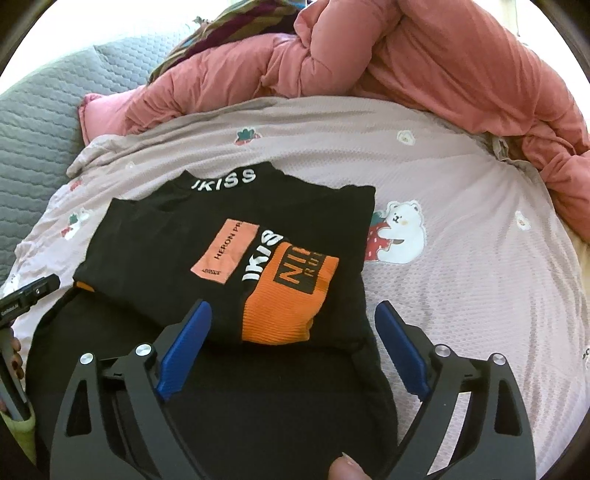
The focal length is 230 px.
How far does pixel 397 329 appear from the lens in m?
0.09

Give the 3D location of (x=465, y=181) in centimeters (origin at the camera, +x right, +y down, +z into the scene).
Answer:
(24.6, -8.8, 24.5)

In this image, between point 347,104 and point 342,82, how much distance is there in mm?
54

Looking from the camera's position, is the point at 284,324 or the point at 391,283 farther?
the point at 391,283

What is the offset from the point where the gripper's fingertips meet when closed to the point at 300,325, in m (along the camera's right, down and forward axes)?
(0.004, 0.017, 0.013)

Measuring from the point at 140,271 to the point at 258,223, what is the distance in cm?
13.4

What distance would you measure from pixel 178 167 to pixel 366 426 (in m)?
0.43

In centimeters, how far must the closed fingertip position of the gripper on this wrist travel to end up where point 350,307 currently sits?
5.3

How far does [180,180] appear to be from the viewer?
0.31 meters

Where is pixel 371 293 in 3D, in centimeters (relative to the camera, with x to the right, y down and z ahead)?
(6.6, 4.3, 18.0)

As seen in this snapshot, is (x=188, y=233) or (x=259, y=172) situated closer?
(x=188, y=233)

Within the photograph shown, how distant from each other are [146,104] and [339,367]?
26.23 inches

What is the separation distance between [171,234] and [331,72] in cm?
39.5

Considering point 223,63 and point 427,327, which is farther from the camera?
point 223,63

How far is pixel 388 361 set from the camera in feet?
0.44

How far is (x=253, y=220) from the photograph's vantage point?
0.24 m

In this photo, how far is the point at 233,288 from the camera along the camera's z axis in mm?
173

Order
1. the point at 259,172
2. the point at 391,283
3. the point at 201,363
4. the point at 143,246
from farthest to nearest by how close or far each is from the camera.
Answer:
the point at 259,172, the point at 143,246, the point at 391,283, the point at 201,363

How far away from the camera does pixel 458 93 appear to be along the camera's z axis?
270 millimetres

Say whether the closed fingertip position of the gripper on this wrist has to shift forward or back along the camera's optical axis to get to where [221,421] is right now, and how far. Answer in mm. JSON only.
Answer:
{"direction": "back", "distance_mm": 19}

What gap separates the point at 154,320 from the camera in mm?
151

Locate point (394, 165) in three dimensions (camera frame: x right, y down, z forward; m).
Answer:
(0.140, -0.107, 0.280)

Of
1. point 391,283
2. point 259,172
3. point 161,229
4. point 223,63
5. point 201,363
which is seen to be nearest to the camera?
point 201,363

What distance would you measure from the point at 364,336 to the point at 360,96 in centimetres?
48.9

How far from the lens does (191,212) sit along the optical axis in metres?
0.26

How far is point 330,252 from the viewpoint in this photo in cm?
19.5

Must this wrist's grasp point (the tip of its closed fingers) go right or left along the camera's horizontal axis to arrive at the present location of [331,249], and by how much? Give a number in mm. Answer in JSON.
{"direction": "right", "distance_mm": 32}
